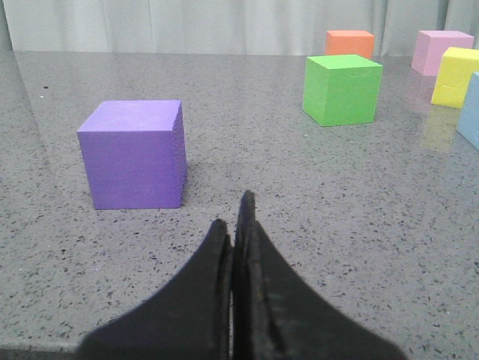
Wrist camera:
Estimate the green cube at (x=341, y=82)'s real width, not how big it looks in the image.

Approximately 82 millimeters.

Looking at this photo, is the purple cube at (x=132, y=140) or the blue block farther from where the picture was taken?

The blue block.

